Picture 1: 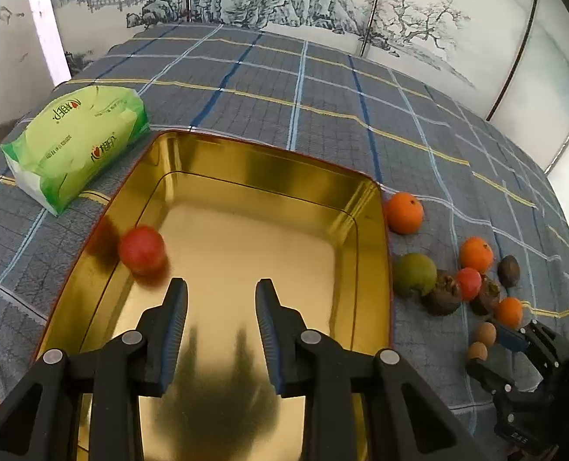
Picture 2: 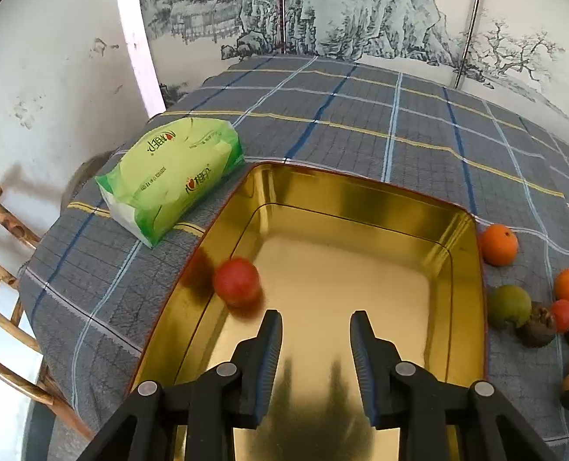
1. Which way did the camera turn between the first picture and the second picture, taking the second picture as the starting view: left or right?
Right
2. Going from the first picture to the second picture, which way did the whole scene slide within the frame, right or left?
Right
